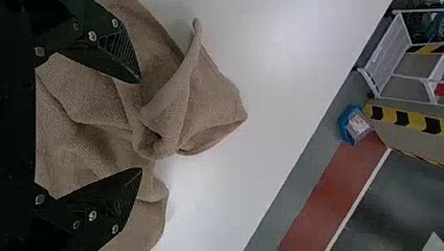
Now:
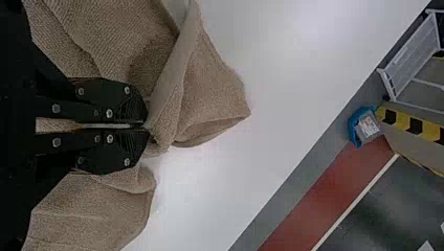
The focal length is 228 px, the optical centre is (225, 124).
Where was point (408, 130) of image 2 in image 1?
[396, 123]
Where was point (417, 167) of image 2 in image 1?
[411, 159]
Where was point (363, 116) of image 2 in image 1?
[352, 115]
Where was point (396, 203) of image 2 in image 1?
[397, 197]
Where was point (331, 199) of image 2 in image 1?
[333, 200]
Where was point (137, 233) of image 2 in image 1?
[156, 241]
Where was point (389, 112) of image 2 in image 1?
[375, 108]
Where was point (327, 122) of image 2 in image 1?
[318, 119]
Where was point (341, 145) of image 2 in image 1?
[336, 145]
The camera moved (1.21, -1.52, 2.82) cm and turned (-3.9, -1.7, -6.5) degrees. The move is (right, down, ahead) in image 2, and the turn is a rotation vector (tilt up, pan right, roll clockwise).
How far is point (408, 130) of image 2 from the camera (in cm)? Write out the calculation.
Same point in image 1: (396, 123)
Lens distortion: small
With the camera's turn undone = (396, 123) rotated by (3.9, 1.7, 6.5) degrees = (407, 128)
Shift in y = 128 - 130 = -2 px, too small to triangulate
Depth ≈ 172.8 cm
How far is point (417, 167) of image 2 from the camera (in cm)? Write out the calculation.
Same point in image 1: (411, 159)
Lens distortion: small
With the camera's turn undone = (411, 159) rotated by (3.9, 1.7, 6.5) degrees = (416, 165)
Shift in y = 165 - 167 = -2 px, too small to triangulate
Depth ≈ 286.0 cm
